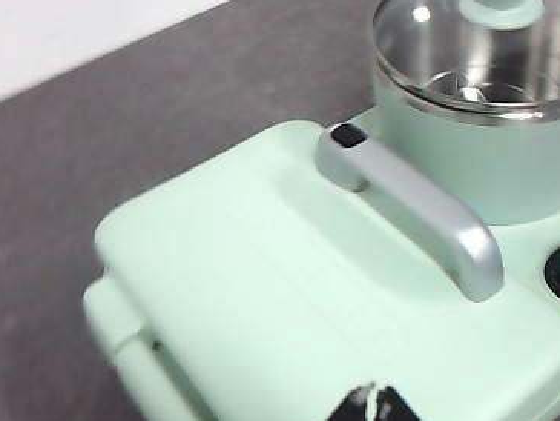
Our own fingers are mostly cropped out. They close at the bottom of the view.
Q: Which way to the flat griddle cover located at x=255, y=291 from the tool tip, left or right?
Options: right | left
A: left
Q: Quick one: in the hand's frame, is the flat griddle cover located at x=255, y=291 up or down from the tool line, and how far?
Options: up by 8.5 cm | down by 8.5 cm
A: down by 8.5 cm
